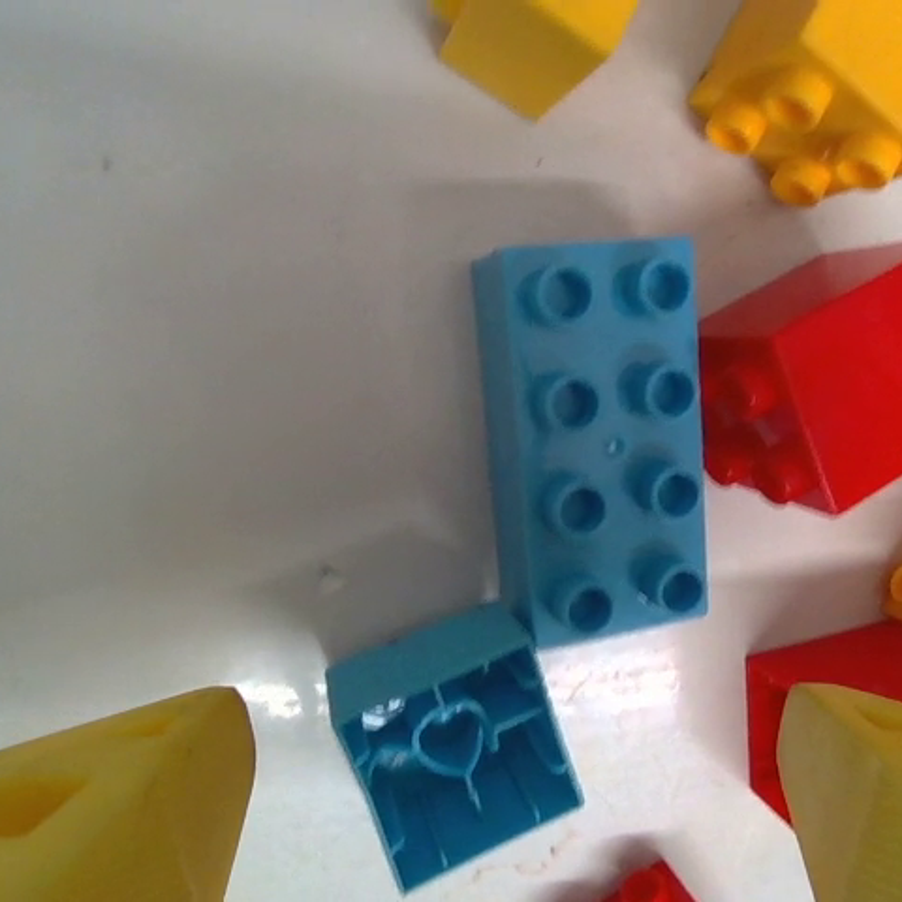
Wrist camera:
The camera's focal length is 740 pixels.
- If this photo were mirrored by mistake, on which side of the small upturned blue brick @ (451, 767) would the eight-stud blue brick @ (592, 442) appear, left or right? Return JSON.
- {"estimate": "left"}
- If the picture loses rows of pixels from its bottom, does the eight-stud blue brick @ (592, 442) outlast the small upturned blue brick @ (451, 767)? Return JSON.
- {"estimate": "yes"}
